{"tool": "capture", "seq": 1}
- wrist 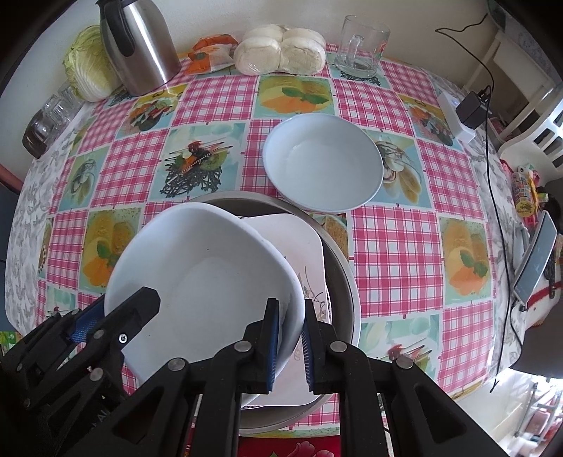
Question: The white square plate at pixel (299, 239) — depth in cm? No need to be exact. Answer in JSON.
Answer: {"estimate_cm": 18}

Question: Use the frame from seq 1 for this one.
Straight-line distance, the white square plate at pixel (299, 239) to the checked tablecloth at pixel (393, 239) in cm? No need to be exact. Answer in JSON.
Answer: {"estimate_cm": 12}

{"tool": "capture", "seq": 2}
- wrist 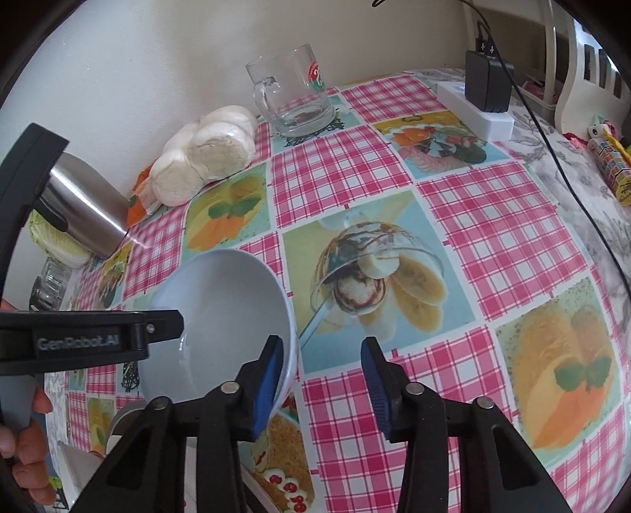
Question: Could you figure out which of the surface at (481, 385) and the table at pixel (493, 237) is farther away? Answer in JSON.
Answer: {"estimate": "table at pixel (493, 237)"}

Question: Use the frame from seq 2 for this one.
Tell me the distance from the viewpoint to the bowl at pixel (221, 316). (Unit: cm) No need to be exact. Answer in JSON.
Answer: {"estimate_cm": 15}

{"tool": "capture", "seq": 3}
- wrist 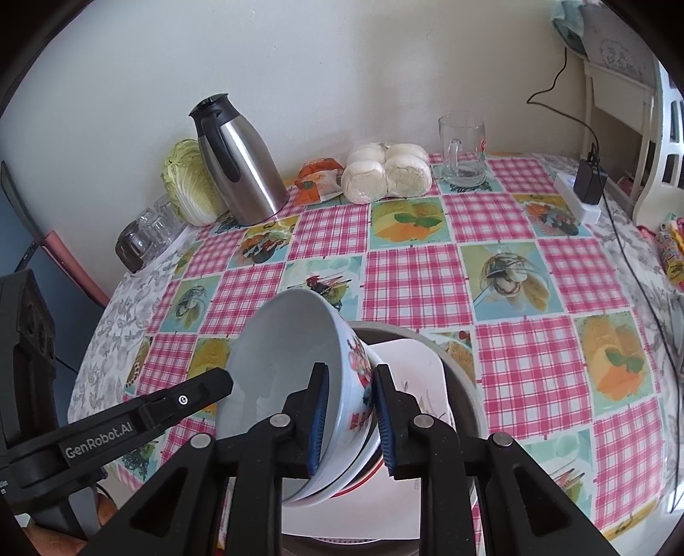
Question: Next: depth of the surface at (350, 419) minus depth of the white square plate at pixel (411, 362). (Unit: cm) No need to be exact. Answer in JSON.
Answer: {"estimate_cm": -12}

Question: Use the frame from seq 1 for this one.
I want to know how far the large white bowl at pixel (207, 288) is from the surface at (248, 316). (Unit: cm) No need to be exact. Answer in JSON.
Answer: {"estimate_cm": 4}

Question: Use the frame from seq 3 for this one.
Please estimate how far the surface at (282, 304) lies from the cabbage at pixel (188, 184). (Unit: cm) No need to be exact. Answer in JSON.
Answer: {"estimate_cm": 48}

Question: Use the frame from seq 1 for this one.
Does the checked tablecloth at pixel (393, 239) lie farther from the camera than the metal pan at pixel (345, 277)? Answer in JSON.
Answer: {"estimate": true}

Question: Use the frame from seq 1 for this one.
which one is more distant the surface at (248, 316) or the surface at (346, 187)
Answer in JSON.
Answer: {"estimate": "surface at (346, 187)"}

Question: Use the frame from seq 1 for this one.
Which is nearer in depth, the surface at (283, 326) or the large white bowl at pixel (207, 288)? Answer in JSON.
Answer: {"estimate": "surface at (283, 326)"}

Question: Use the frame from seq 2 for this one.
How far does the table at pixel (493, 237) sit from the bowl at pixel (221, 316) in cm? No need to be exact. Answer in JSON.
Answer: {"estimate_cm": 20}

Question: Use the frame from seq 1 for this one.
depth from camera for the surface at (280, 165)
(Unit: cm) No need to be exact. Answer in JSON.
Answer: {"estimate_cm": 20}

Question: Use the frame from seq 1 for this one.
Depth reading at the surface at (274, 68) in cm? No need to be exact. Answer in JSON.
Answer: {"estimate_cm": 27}

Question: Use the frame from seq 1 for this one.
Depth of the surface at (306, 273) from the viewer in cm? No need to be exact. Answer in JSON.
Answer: {"estimate_cm": 18}

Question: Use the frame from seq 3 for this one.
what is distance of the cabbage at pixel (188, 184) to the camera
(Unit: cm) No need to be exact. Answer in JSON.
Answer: {"estimate_cm": 44}

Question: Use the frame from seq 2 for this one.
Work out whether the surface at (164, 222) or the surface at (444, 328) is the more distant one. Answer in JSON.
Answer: {"estimate": "surface at (164, 222)"}

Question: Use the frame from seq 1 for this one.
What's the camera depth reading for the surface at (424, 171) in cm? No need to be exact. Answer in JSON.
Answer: {"estimate_cm": 25}

